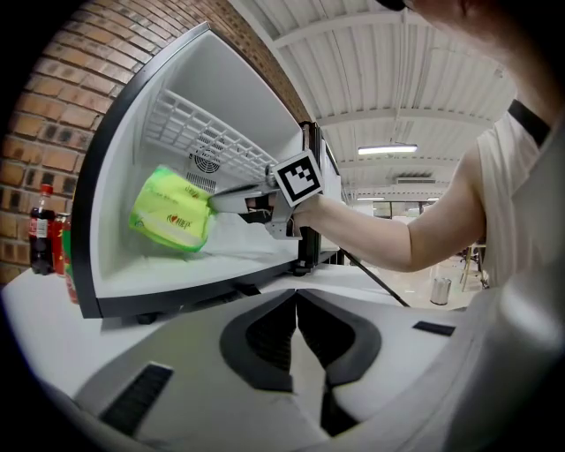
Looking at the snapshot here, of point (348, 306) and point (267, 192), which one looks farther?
point (267, 192)

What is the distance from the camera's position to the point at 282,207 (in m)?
0.210

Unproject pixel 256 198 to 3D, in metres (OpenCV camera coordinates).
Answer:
(-0.060, -0.047, 0.209)

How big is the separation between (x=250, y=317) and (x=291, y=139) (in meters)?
0.435

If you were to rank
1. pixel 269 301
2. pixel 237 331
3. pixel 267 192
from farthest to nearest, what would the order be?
pixel 267 192
pixel 269 301
pixel 237 331

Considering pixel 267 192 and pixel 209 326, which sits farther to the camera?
pixel 267 192

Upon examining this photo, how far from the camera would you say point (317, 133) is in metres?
0.356

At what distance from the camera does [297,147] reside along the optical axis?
1.164ft

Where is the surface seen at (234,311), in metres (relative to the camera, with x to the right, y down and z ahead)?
(-0.036, 0.051, 0.070)

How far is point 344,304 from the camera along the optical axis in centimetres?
7.5

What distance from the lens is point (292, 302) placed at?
96mm

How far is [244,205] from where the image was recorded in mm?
208

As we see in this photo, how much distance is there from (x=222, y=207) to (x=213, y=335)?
212 millimetres

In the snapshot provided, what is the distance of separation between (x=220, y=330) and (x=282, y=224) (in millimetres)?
188

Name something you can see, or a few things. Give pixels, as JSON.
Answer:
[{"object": "dark cola bottle", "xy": [40, 231]}]

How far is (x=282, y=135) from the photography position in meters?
0.373

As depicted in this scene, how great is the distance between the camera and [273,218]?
0.739 feet
